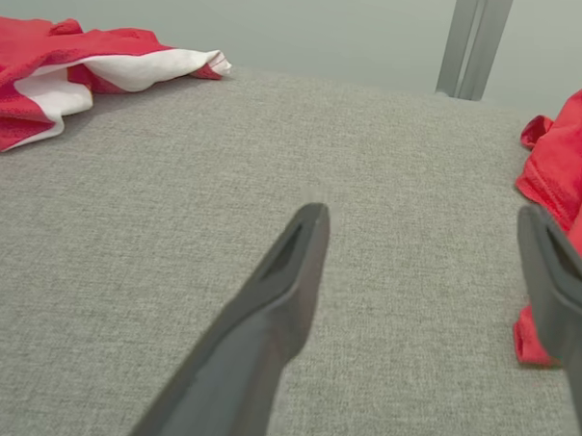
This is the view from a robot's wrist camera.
Where along the depth axis is the spot at pixel (209, 143), counting from the camera? 0.308m
Find the distance between the spot at pixel (112, 97) and the camera. 0.352m
Quick one: depth of the spot at pixel (99, 410)? 0.185m
I'd like the distance from the camera to the spot at pixel (172, 185). 0.275m
Give the depth of the spot at pixel (252, 408) relative to the camera. 0.074m
distance camera the spot at pixel (110, 334) 0.207m
please estimate depth for the spot at pixel (441, 291) 0.219m
How long would a straight line from the spot at pixel (209, 143) to the spot at pixel (110, 334) be? 0.138m
